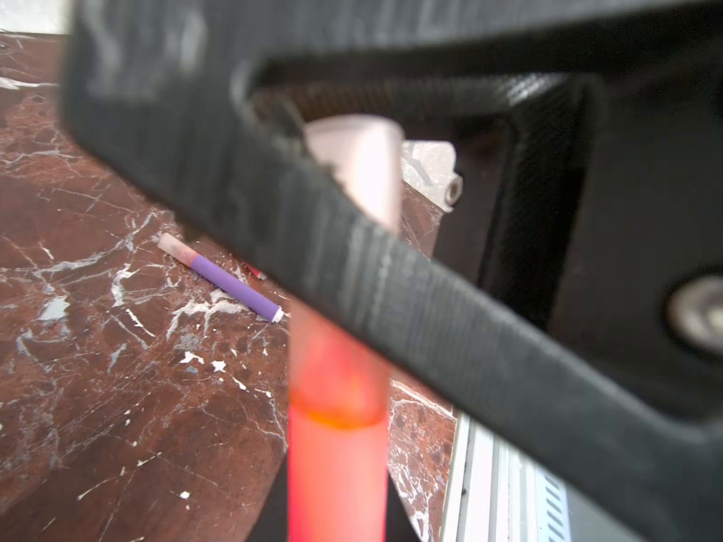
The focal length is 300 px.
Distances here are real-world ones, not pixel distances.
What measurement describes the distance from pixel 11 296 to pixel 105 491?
0.148 meters

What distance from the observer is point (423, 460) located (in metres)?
0.282

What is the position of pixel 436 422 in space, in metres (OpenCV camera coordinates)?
(0.073, 0.142, 0.314)

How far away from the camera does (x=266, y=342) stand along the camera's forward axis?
0.898ft

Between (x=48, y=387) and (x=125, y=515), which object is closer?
(x=125, y=515)

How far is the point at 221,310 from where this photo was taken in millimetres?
270

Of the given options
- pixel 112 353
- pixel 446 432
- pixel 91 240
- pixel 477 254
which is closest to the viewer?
pixel 477 254

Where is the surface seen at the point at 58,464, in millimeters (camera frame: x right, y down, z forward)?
(-178, 106, 163)

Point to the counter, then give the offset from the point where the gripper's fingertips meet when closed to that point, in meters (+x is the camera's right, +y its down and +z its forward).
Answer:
(42, 375), offset (-0.200, 0.014, 0.087)

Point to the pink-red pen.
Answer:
(336, 469)

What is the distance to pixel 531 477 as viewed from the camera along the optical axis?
7.7 centimetres

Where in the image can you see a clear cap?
(364, 173)

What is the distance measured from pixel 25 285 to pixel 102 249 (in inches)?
2.22

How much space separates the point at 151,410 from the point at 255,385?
7.5cm

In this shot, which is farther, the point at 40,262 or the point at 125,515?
the point at 40,262

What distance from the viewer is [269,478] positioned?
8.41 inches

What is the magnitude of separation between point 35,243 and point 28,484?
170mm

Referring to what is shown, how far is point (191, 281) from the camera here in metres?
0.272

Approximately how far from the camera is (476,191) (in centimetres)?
6.7

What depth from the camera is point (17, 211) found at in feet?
0.758
